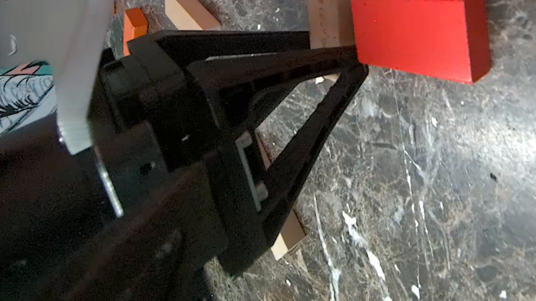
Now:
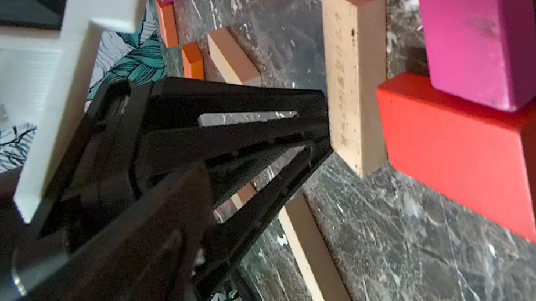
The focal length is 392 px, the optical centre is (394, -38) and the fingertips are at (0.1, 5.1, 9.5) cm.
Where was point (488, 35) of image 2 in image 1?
out of view
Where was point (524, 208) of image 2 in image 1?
[463, 59]
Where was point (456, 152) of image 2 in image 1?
[415, 30]
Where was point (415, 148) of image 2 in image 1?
[382, 36]
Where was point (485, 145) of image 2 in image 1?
[437, 19]
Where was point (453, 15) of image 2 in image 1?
out of view
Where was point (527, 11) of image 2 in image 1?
out of view
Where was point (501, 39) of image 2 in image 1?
out of view
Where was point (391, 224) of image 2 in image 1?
[347, 132]
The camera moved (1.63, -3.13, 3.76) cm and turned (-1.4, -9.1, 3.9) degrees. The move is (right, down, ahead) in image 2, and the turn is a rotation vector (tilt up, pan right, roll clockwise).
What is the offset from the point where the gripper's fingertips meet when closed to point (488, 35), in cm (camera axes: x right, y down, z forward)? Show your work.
Match in image 1: out of view, so can't triangulate
Depth by eye ≈ 9.6 cm
Right of the camera = (x - centre x) * depth / focal length = (488 - 394) * 9.6 / 392 = 2.3 cm
Down from the camera = (y - centre y) * depth / focal length = (35 - (-38)) * 9.6 / 392 = 1.8 cm
Offset = (right, down, depth) - fingertips = (2.3, 1.8, 9.6) - (0.1, 5.1, 9.5) = (2.2, -3.3, 0.1) cm
If I closed now, would that point be between the fingertips? no
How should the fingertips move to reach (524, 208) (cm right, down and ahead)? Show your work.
Match in image 1: (463, 59)
Lens distortion: small
Without the rotation = (463, 59) rotated by (1.4, 9.1, -3.9) degrees = (535, 46)
Parallax in y = 46 - 208 = -162 px
Pixels from centre = 46 - (-38) = 84 px
Depth = (focal length * move down - pixels from centre * move ahead) / parallax = (392 * (-3.13) - 84 * 3.76) / (-162) = (-1226.96 - 315.84) / (-162) = -1542.8 / (-162) = 9.5 cm
Right of the camera ≈ 3.2 cm
Down from the camera ≈ 5.6 cm
Offset = (right, down, depth) - fingertips = (3.2, 5.6, 9.5) - (0.1, 5.1, 9.5) = (3.1, 0.5, 0.0) cm
If I closed now, would that point be between the fingertips? maybe
